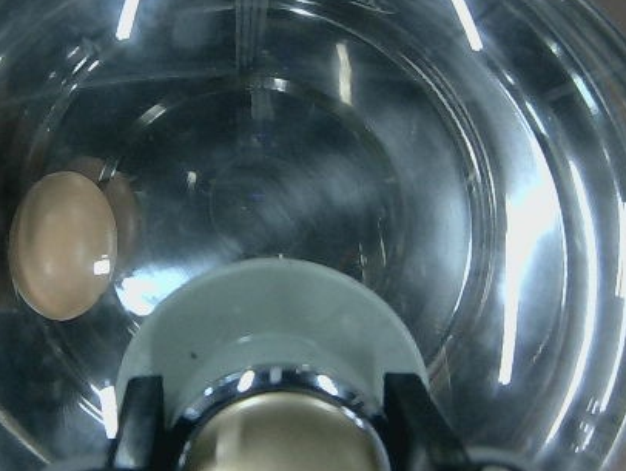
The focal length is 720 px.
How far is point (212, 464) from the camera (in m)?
0.133
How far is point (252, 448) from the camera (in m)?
0.134
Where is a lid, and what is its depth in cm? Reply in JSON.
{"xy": [262, 124], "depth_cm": 30.6}
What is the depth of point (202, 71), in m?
0.299
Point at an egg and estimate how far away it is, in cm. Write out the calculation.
Position in the image: (63, 232)
Opposite edges: (62, 172), (62, 320)
Size in the image = 320 - 172 = 148 px
Actual size ≈ 5.8 cm
Depth = focal length · actual size / size in the image = 720 · 5.8 / 148 = 28.2 cm
